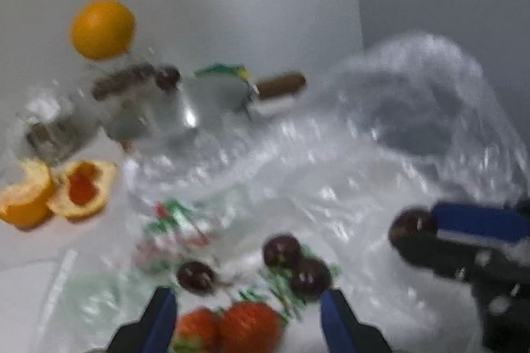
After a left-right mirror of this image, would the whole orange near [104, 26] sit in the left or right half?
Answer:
right
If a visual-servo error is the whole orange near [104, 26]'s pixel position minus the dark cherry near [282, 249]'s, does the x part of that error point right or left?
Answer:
left
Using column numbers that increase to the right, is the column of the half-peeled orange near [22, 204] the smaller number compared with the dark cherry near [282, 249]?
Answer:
yes
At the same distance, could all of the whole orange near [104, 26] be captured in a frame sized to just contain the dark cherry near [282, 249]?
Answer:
no
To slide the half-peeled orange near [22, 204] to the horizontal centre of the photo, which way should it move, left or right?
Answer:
right
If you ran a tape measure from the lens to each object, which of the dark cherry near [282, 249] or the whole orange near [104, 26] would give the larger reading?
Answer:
the whole orange
